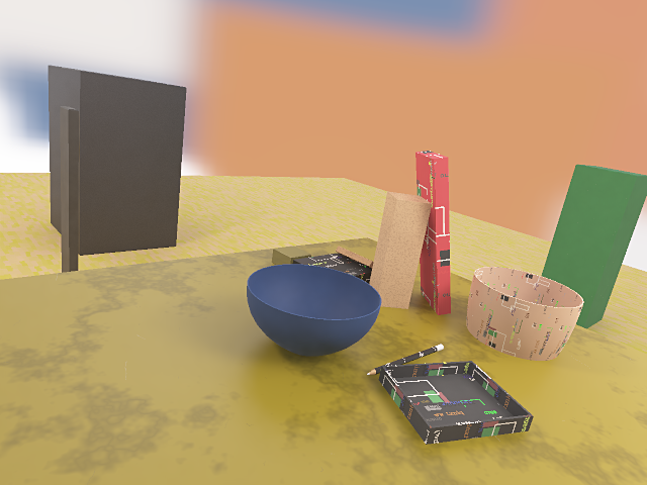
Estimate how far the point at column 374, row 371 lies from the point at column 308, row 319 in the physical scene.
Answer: 11 cm
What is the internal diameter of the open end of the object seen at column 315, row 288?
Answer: 16 cm
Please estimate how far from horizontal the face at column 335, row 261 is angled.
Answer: 0 deg
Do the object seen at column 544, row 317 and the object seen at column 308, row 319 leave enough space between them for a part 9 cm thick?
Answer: Yes
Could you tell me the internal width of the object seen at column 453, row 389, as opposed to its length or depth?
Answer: 10 cm
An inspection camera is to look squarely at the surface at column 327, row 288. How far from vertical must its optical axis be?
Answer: 69 deg
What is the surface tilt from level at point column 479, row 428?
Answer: 90 deg
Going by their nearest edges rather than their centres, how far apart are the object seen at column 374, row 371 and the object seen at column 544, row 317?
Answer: 8 cm
